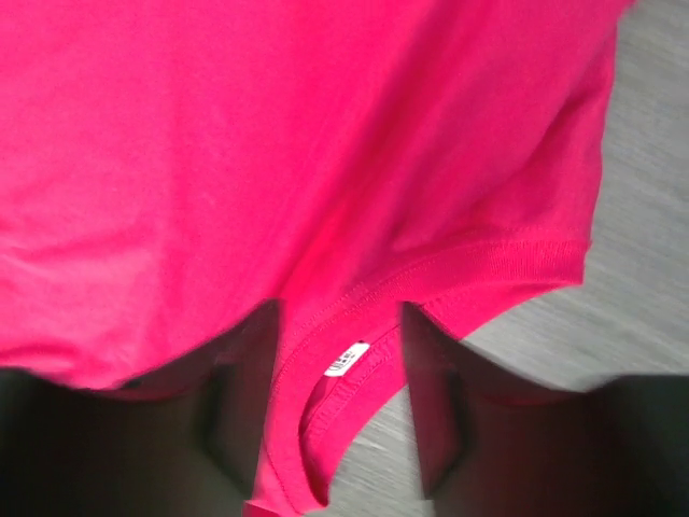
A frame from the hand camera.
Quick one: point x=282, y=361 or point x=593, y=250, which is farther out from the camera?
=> Between point x=593, y=250 and point x=282, y=361, the one lying at greater depth is point x=282, y=361.
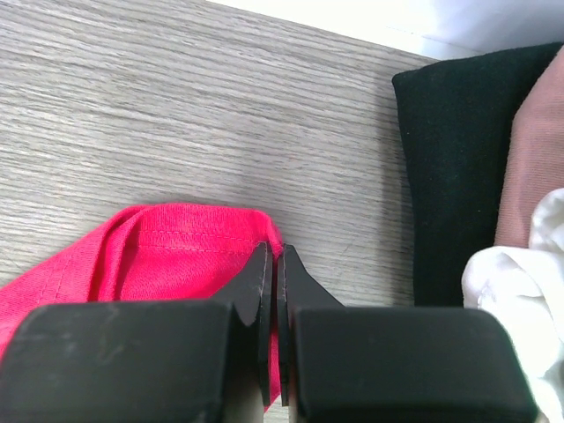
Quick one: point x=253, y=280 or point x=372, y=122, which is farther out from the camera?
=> Between point x=372, y=122 and point x=253, y=280, the one lying at greater depth is point x=372, y=122.
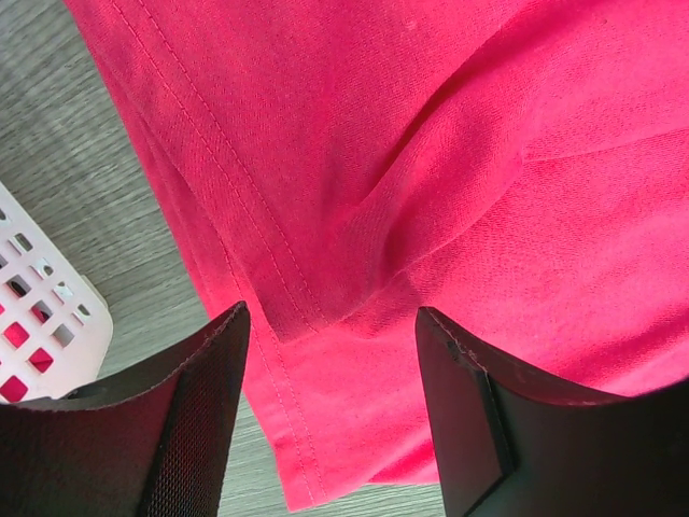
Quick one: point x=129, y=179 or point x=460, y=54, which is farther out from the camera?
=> Between point x=460, y=54 and point x=129, y=179, the one lying at greater depth is point x=129, y=179.
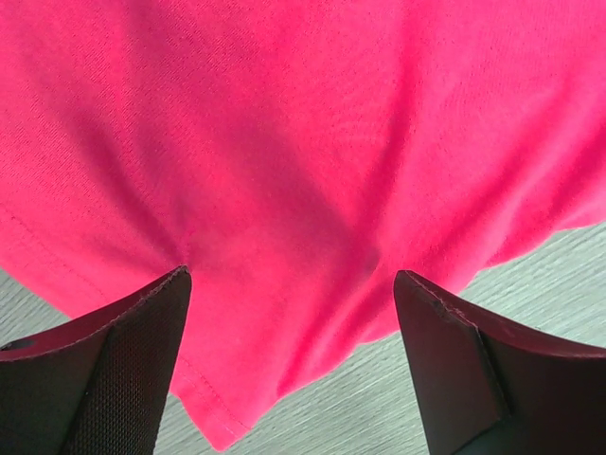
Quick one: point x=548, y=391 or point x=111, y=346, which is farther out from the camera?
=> Between point x=111, y=346 and point x=548, y=391, the one lying at greater depth is point x=111, y=346.
